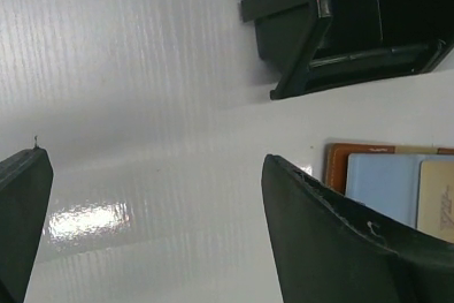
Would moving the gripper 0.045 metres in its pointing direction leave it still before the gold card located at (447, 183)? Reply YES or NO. YES
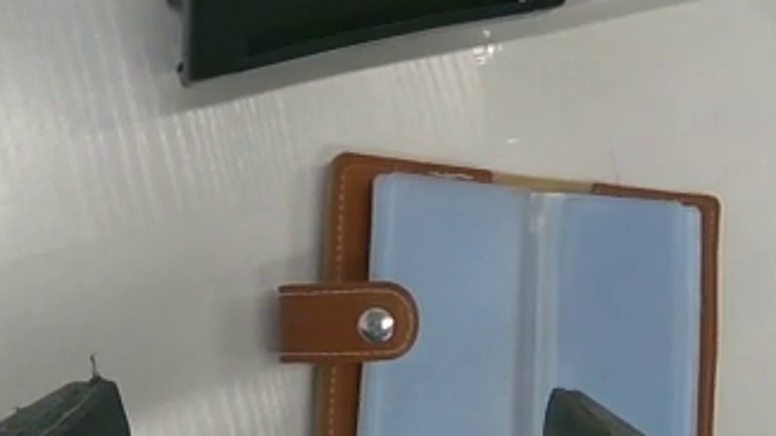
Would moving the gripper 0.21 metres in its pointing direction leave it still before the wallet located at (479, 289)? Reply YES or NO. NO
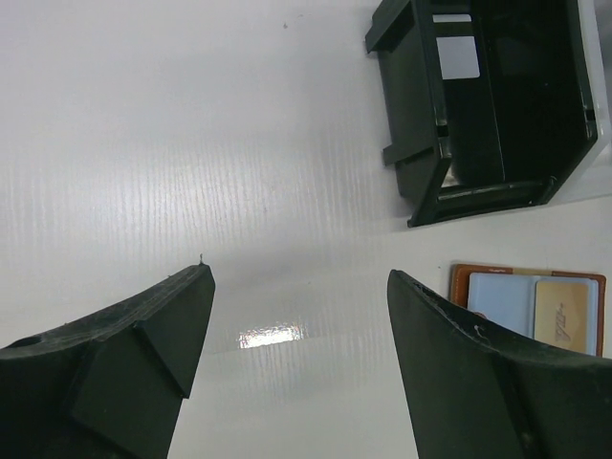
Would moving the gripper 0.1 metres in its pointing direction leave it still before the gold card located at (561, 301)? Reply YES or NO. NO
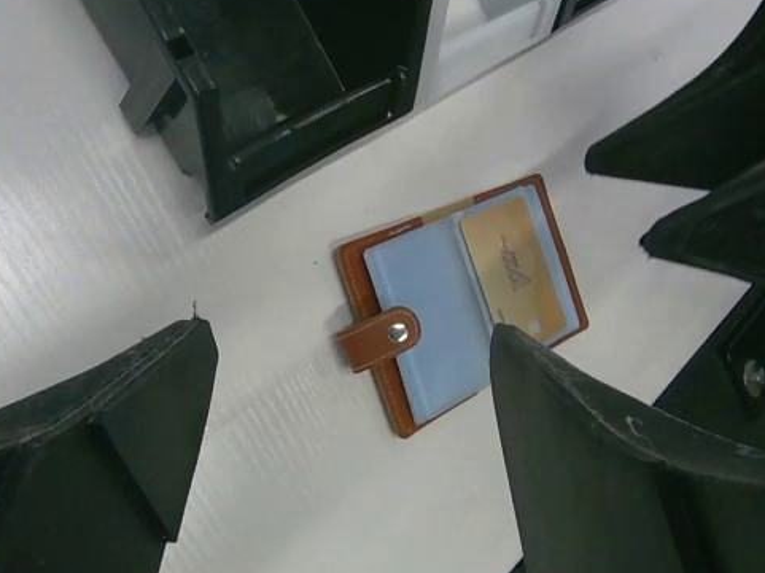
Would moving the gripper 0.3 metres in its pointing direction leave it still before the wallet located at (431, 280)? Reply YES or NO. NO
